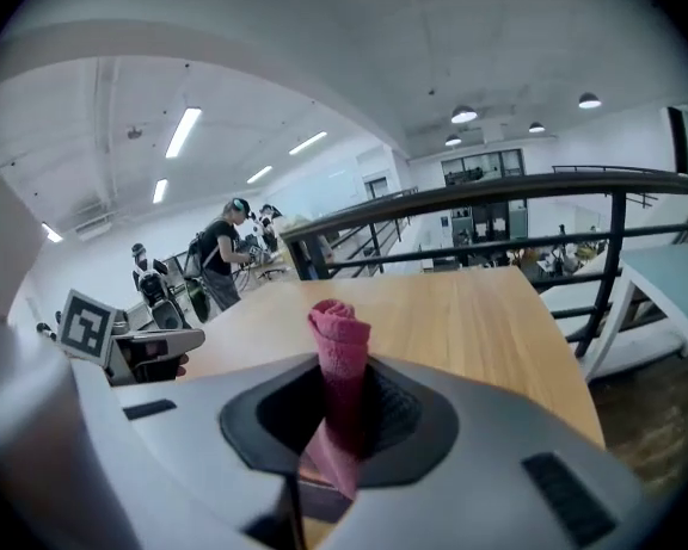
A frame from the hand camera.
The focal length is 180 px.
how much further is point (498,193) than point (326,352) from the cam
Approx. 0.349m

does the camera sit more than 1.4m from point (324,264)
No

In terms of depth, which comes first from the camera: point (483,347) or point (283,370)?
Point (283,370)

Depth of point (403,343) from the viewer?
Approx. 0.358m

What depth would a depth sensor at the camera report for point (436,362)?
Approx. 0.289m

